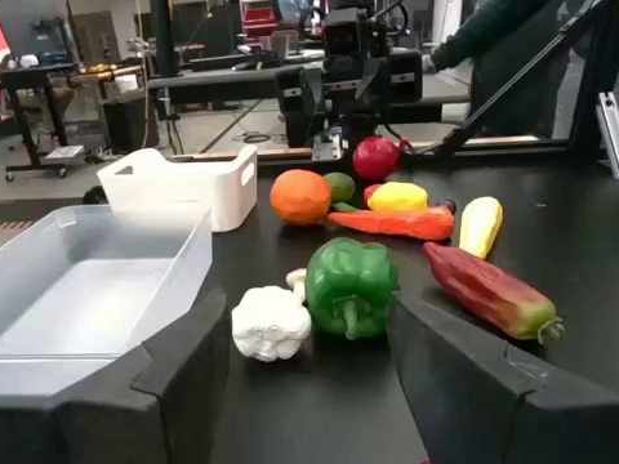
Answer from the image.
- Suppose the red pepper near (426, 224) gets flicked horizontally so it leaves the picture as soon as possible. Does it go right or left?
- right
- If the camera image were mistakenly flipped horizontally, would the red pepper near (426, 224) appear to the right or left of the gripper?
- left
